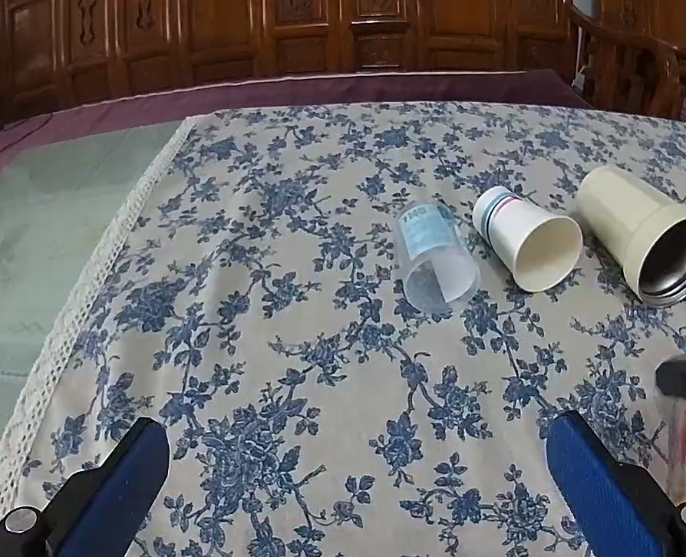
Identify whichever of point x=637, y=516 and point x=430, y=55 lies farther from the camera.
Point x=430, y=55
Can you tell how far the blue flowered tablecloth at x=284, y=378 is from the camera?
322 mm
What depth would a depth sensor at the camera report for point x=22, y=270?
449 mm
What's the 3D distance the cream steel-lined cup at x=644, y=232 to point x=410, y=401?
229 mm
